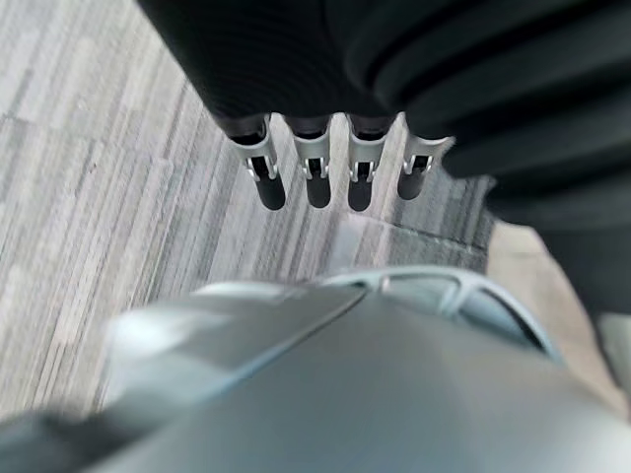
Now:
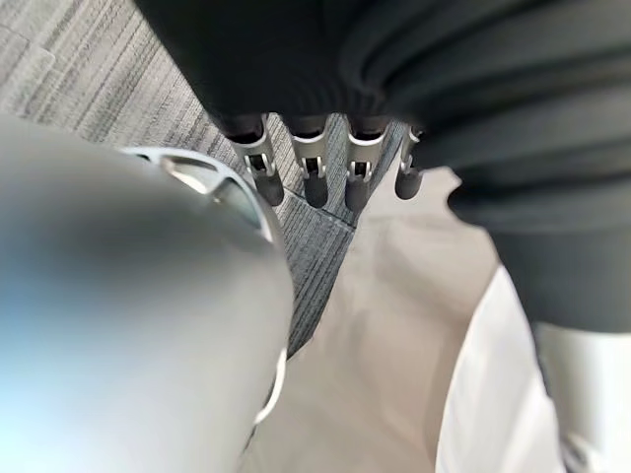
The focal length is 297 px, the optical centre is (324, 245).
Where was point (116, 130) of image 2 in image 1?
[232, 211]
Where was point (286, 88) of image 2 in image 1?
on the gripper
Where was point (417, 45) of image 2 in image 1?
on the gripper
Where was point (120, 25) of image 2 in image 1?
hidden
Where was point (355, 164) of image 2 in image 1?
on the gripper
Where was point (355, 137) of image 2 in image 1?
on the gripper
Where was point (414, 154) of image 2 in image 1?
on the gripper
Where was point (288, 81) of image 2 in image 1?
on the gripper
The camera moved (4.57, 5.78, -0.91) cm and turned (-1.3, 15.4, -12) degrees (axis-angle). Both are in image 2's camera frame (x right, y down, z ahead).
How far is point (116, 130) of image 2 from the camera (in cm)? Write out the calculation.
Same point in image 1: (232, 211)
Lens distortion: small
Corrected for the turn = (232, 211) rotated by (1.3, -15.4, 12) degrees = (146, 169)
Shift in y = 169 - 130 = 39 px
Pixels from centre = 169 - 245 = -76 px
Depth = (focal length * move down - pixels from centre * move ahead) / shift = (297 * 5.78 - (-76) * (-0.91)) / 39 = (1716.66 - 69.16) / 39 = 1647.5 / 39 = 42.2 cm
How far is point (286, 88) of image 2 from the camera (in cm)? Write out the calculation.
Same point in image 1: it moves with the camera, so can't triangulate
Depth ~ 7.0 cm
